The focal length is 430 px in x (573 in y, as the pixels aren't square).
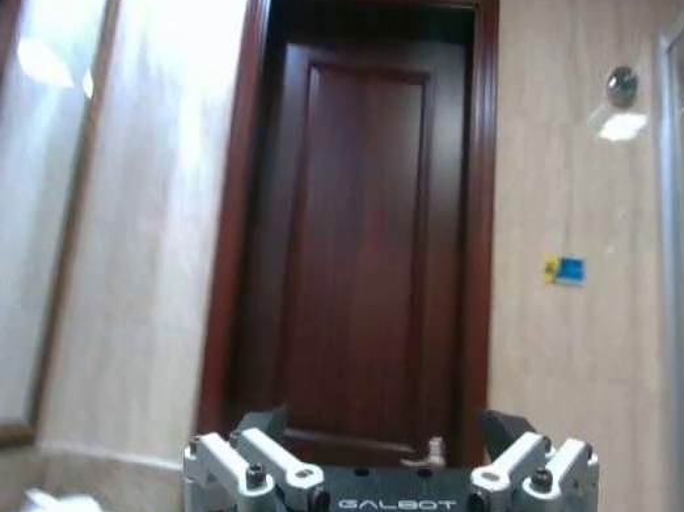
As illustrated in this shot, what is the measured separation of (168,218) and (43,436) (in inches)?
20.79

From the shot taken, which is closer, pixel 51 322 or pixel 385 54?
pixel 51 322

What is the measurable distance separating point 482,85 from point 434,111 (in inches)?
6.48

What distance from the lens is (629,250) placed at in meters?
1.19

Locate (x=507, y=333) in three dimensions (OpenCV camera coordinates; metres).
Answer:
(0.468, 0.163, 1.168)

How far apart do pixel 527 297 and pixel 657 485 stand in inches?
19.40

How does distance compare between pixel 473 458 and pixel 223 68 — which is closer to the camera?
pixel 473 458

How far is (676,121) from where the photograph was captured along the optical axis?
1.22 meters

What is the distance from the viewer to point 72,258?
1238mm

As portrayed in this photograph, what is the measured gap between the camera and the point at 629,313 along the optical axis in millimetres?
1161

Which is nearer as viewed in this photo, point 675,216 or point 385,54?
point 675,216

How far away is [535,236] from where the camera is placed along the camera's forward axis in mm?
1218

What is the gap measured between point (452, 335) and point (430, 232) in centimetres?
24.8

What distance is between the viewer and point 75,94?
131.4 cm

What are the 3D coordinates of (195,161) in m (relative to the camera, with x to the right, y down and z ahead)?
(-0.431, -0.209, 1.298)

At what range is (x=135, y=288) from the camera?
1.23m

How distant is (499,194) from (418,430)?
57.2 cm

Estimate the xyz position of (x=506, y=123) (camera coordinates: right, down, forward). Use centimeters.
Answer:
(50.4, -30.1, 128.5)

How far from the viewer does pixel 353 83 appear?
4.686 ft

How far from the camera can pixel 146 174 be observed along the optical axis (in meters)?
1.30

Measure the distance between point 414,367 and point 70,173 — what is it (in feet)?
3.38
